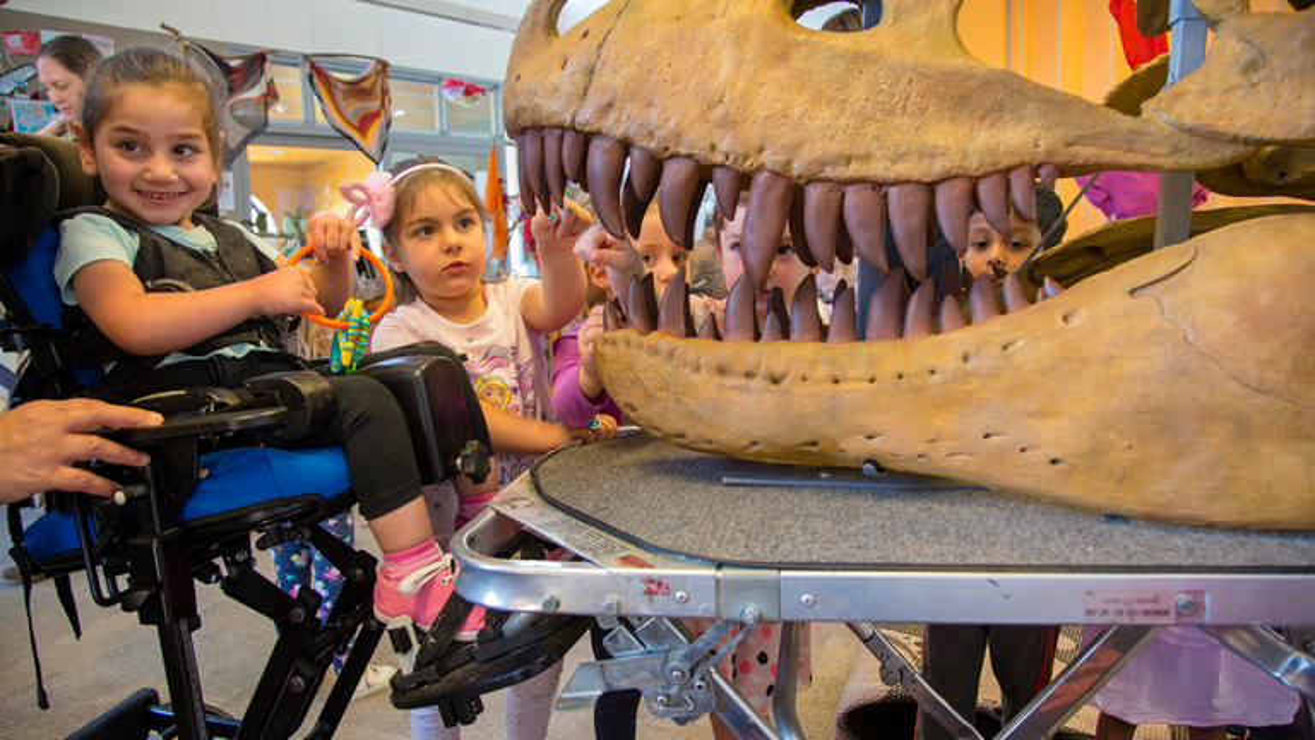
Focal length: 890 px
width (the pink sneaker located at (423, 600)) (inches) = 3
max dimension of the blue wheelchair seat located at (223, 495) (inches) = 14
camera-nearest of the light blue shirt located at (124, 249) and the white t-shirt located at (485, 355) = light blue shirt
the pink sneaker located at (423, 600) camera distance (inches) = 40
